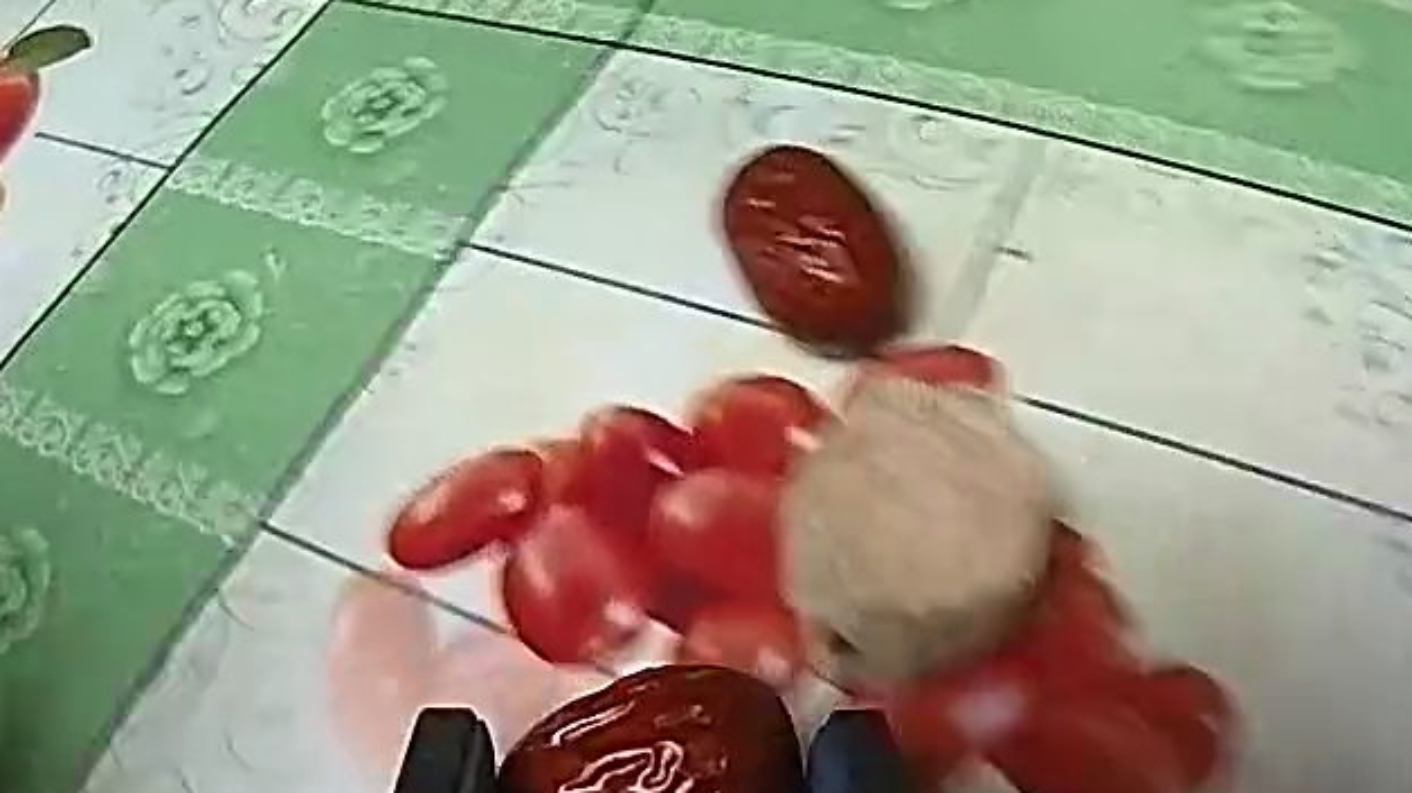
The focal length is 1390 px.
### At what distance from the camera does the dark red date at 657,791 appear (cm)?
Approximately 11.5 cm.

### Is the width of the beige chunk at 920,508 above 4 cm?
No.

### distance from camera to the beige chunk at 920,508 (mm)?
Approximately 127 mm.

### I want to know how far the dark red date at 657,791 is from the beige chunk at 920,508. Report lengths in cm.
Approximately 3.6 cm.

